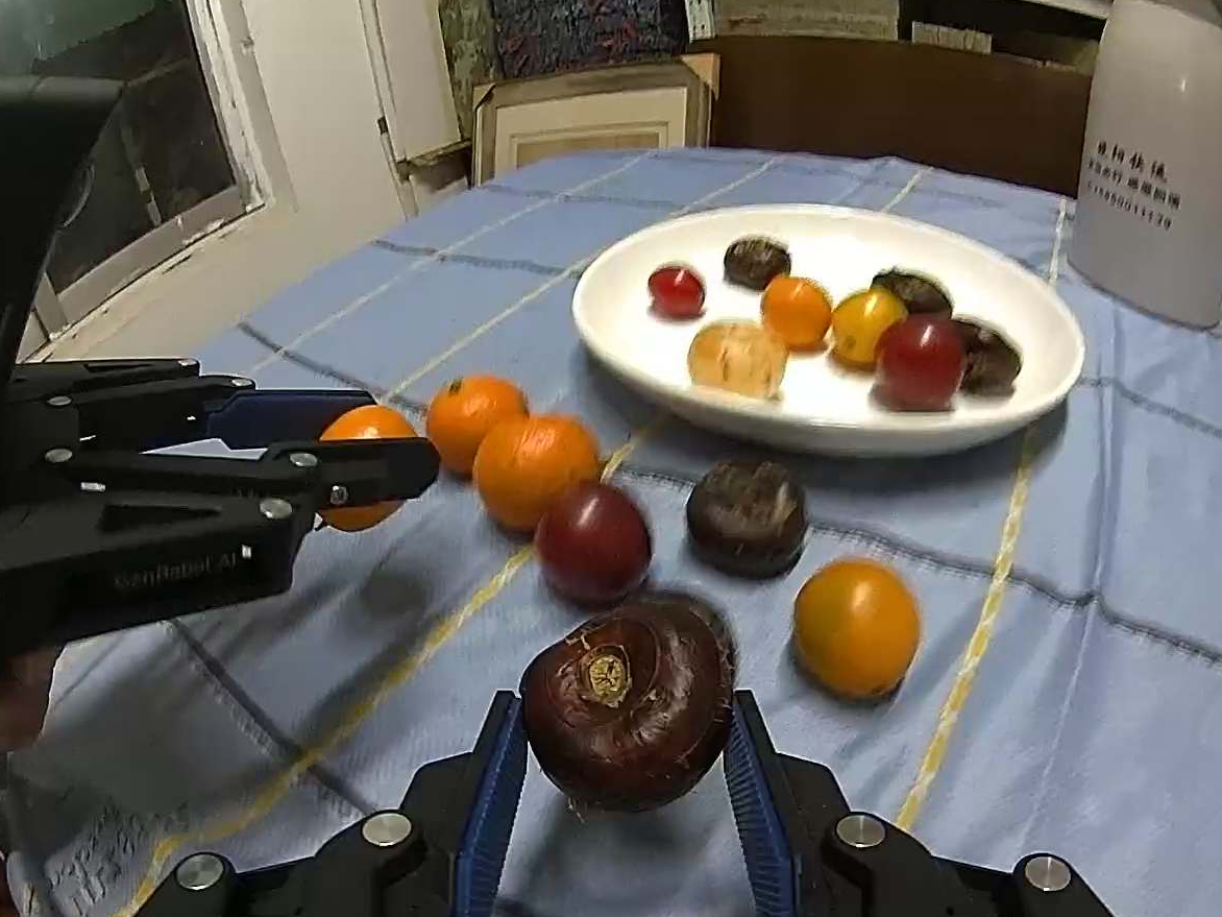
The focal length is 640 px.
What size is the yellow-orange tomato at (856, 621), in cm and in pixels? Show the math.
Actual size ≈ 3.8 cm
Edges: (856, 559), (856, 699)
Size in the image = 699 − 559 = 140 px
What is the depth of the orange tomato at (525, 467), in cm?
22.5
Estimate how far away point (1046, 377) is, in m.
0.238
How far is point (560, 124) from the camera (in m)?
1.235
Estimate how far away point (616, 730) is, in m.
0.109
